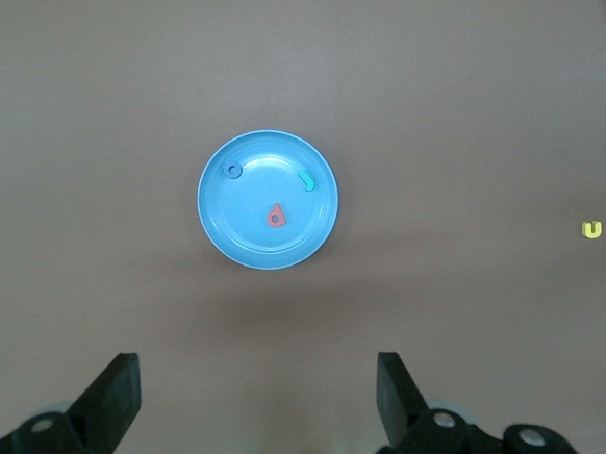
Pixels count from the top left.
How distant is the blue plate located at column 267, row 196 from the gripper fingertips? Answer in a sentence.
The gap between the jaw tips and the blue plate is about 16.9 inches.
